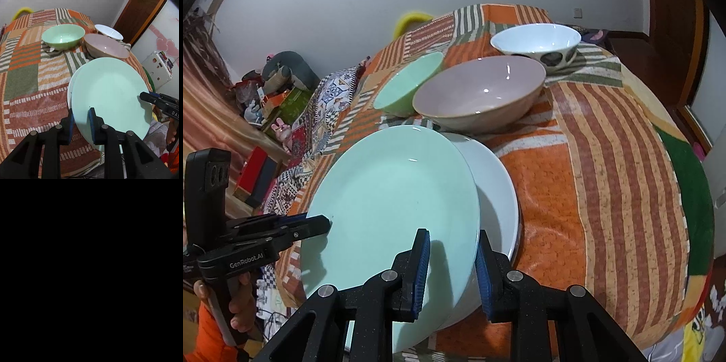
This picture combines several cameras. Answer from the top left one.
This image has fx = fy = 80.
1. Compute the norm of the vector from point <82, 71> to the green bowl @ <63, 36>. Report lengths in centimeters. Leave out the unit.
23.9
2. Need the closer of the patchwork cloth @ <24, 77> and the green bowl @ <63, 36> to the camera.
patchwork cloth
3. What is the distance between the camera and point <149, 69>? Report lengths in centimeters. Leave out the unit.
77.6
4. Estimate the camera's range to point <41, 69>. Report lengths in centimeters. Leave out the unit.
19.8
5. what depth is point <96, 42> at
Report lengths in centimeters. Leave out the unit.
27.1
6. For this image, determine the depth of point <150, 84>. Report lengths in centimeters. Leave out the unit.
34.4
